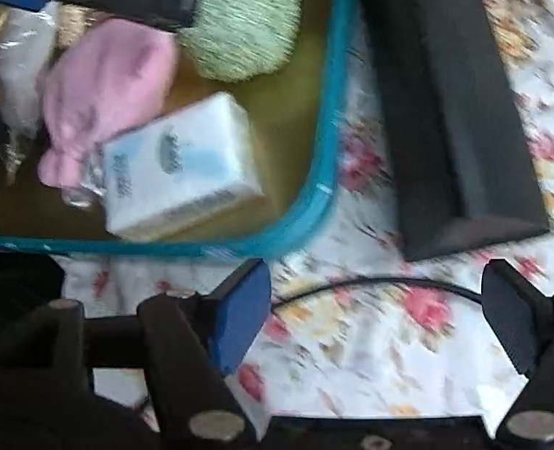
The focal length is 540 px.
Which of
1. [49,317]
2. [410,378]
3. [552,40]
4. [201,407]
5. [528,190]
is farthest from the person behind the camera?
[552,40]

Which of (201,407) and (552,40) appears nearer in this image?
(201,407)

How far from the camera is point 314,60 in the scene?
28.2 centimetres

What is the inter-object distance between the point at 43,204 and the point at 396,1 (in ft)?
0.768

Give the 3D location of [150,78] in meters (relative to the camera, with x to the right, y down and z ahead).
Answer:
(-0.067, -0.073, 0.269)

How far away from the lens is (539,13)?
258 millimetres

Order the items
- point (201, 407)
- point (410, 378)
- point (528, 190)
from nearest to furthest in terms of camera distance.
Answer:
1. point (201, 407)
2. point (528, 190)
3. point (410, 378)

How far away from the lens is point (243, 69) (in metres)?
0.273

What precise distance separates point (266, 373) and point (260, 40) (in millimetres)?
161

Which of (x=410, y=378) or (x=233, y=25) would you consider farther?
(x=233, y=25)

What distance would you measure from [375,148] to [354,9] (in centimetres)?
7.8

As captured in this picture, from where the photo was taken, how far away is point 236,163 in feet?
0.807

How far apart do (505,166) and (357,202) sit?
0.077 m

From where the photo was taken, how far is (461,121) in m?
0.191

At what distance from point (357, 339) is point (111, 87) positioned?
17.2 centimetres

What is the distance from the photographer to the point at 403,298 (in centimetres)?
24.0

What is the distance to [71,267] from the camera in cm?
30.9

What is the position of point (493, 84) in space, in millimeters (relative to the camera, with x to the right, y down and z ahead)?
(96, -62, 223)

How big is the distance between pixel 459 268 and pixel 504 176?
56 mm

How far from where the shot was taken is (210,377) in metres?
0.073

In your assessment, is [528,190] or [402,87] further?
[402,87]

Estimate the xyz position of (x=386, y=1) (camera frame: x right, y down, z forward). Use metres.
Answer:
(0.051, -0.107, 0.242)

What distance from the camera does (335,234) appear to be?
0.256 meters
